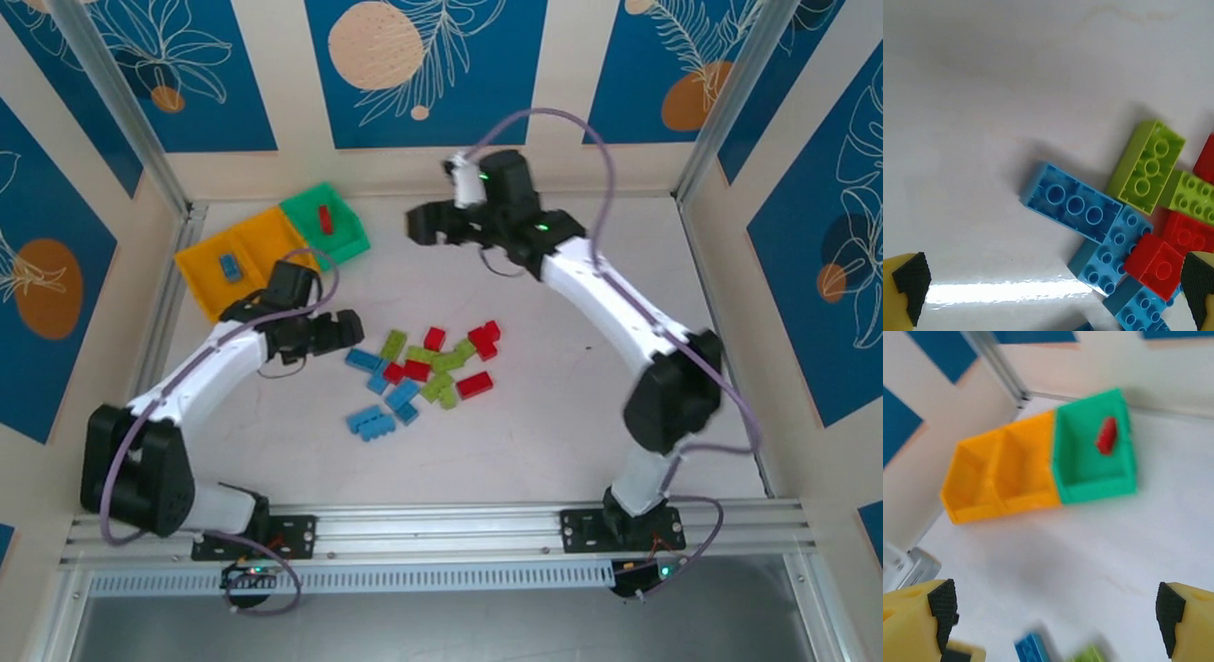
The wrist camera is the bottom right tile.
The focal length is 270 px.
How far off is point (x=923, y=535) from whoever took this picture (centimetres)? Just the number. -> 63.7
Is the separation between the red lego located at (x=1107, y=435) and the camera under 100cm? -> yes
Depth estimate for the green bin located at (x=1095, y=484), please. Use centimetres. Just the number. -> 41.2
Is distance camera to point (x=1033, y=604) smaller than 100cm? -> yes
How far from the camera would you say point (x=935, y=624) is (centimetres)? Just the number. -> 8.1
